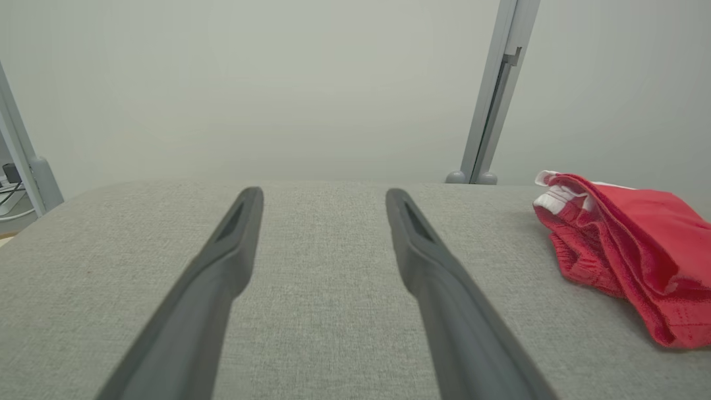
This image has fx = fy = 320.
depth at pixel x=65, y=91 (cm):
60.0
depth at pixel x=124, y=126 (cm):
64.5
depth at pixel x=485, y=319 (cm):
6.6
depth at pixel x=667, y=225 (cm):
25.9
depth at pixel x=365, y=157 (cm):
70.2
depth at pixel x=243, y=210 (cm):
9.1
